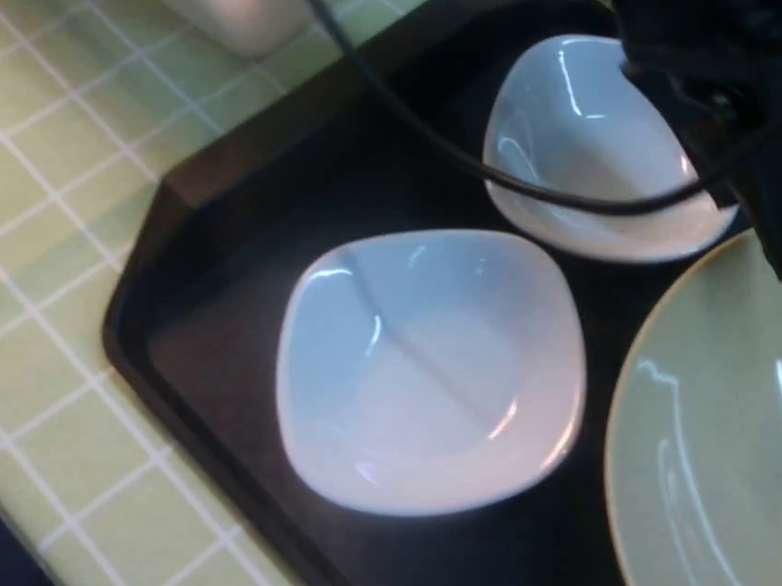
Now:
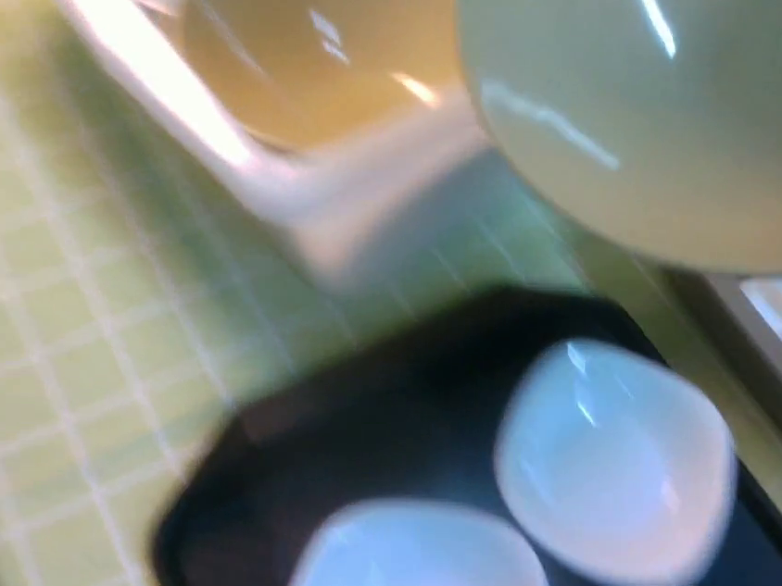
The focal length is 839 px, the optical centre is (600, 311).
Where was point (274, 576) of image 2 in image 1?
[261, 348]
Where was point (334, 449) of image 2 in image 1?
[294, 208]
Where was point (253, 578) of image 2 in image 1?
[237, 355]
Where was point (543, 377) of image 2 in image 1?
[512, 79]
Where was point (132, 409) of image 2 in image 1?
[53, 214]
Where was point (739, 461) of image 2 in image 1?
hidden
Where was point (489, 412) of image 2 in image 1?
[461, 137]
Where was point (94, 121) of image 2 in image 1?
out of view
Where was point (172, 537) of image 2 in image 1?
[132, 330]
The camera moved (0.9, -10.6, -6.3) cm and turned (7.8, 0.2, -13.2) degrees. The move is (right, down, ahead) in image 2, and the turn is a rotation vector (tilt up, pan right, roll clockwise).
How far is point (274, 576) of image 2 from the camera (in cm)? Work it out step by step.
Same point in image 1: (261, 348)
Lens distortion: small
Without the rotation = (261, 348) rotated by (-7.8, -0.2, 13.2) degrees = (242, 383)
Shift in y = 383 - 576 = -193 px
Pixels from centre = 383 - 311 = 72 px
Depth = (focal length · move down - pixels from centre · move ahead) / shift = (839 · (-10.6) - 72 · (-6.3)) / (-193) = (-8893.4 - (-453.6)) / (-193) = -8439.8 / (-193) = 43.7 cm
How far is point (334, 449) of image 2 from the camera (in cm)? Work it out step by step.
Same point in image 1: (294, 208)
Lens distortion: small
Without the rotation = (294, 208) rotated by (-7.8, -0.2, 13.2) degrees = (313, 255)
Shift in y = 255 - 449 = -194 px
Pixels from centre = 255 - 311 = -56 px
Depth = (focal length · move down - pixels from centre · move ahead) / shift = (839 · (-10.6) - (-56) · (-6.3)) / (-194) = (-8893.4 - 352.8) / (-194) = -9246.2 / (-194) = 47.7 cm
